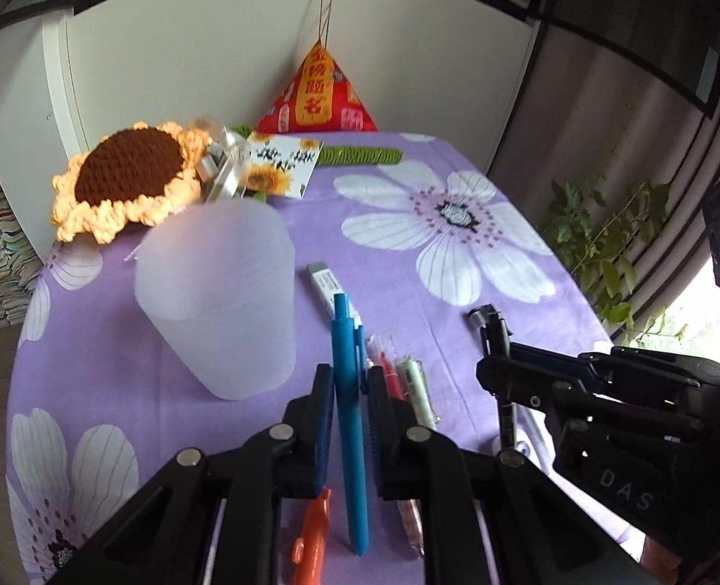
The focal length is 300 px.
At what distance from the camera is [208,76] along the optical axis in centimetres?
41.3

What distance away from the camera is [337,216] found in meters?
0.289

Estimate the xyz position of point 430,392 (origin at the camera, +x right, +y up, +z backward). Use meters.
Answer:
(0.047, -0.066, -0.191)

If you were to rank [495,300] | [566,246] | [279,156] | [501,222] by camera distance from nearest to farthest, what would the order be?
[495,300], [279,156], [501,222], [566,246]

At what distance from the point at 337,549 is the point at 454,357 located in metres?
0.152

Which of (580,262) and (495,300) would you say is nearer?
(495,300)

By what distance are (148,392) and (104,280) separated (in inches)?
5.03

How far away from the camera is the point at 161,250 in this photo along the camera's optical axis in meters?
0.114

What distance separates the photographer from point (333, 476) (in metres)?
0.149

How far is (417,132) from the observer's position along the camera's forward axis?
67.7cm

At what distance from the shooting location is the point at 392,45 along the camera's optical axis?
18.68 inches

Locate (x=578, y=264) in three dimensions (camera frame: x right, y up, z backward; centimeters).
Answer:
(44.4, 6.0, -49.8)

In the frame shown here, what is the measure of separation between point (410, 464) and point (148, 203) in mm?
280

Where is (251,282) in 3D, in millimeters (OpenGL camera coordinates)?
(-41, 4, -111)

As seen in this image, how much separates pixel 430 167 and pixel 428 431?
377 mm

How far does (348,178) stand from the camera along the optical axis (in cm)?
33.5

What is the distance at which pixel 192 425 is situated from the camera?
15.2cm

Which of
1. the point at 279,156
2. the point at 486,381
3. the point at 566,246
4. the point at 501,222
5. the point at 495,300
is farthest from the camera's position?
the point at 566,246

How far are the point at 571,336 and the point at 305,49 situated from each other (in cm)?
62.8

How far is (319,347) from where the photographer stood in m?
0.200

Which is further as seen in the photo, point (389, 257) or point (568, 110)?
point (568, 110)

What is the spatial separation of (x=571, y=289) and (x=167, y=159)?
0.449 metres

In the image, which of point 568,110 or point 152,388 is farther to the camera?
point 568,110
